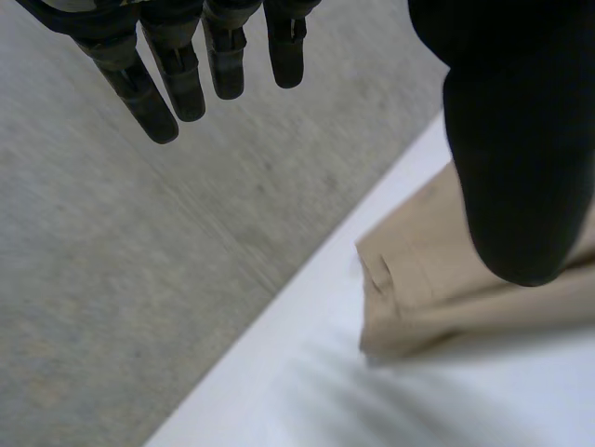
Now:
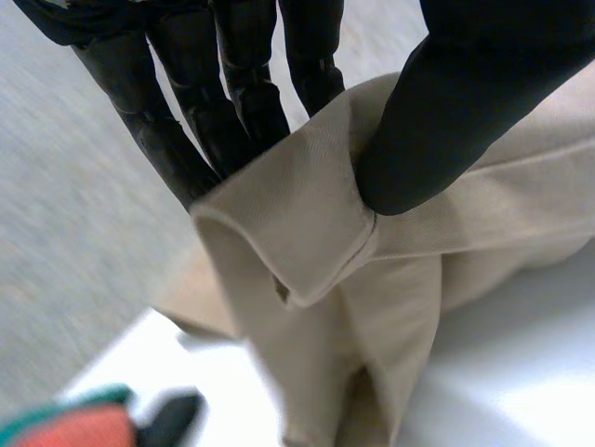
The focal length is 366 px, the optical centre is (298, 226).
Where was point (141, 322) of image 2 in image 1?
[176, 416]
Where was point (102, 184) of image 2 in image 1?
[132, 272]
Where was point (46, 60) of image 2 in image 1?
[75, 154]
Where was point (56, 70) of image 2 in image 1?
[85, 162]
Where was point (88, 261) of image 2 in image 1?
[120, 353]
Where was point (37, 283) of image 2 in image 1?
[68, 382]
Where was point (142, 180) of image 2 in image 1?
[172, 262]
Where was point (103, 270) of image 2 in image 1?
[135, 361]
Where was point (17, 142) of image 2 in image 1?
[47, 238]
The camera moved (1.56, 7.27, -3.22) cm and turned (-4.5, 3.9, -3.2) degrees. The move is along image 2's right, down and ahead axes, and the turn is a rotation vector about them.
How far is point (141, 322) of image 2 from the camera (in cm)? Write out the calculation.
Same point in image 1: (176, 416)
Lens distortion: small
Without the rotation = (176, 416) rotated by (4.5, -3.9, 3.2) degrees = (143, 378)
Disparity in y = 378 − 322 = 56 px
Pixels from centre = 378 − 226 = 152 px
Depth = (focal length × move down − pixels from centre × move ahead) ÷ disparity = (366 × 7.27 − 152 × (-3.22)) ÷ 56 = (2660.82 − (-489.44)) ÷ 56 = 3150.26 ÷ 56 = 56.3 cm
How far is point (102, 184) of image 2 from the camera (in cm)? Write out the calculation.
Same point in image 1: (132, 272)
Lens distortion: small
Without the rotation = (132, 272) rotated by (4.5, -3.9, 3.2) degrees = (100, 234)
Disparity in y = 234 − 184 = 50 px
Pixels from centre = 234 − 226 = 8 px
Depth = (focal length × move down − pixels from centre × move ahead) ÷ disparity = (366 × 7.27 − 8 × (-3.22)) ÷ 50 = (2660.82 − (-25.76)) ÷ 50 = 2686.58 ÷ 50 = 53.7 cm
